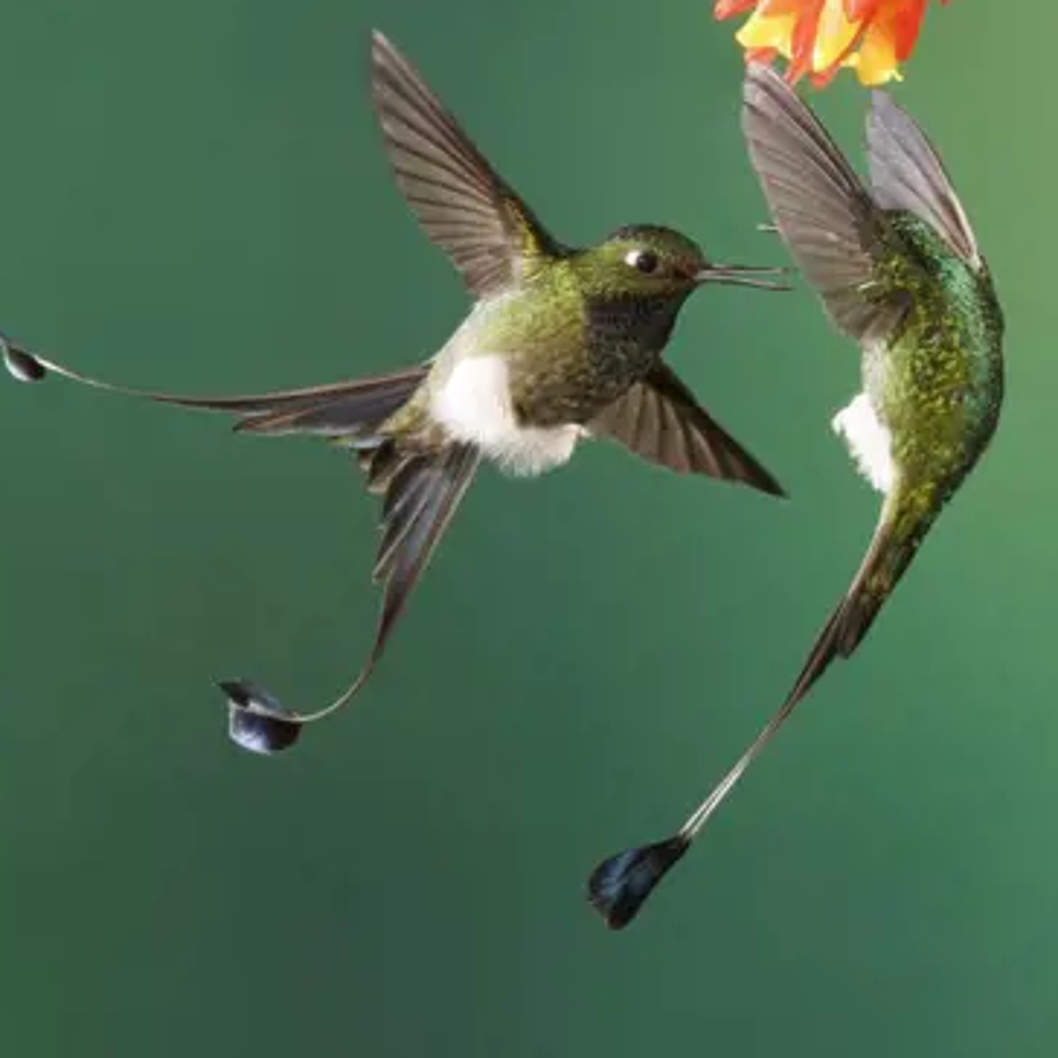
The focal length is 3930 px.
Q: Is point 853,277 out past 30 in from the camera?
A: Nope
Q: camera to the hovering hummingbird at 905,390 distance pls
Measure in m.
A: 0.51 m
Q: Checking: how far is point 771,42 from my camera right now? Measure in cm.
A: 52 cm
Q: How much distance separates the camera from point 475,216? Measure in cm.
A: 54 cm
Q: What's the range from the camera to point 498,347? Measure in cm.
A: 51 cm
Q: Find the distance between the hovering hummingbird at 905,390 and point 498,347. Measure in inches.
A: 2 in
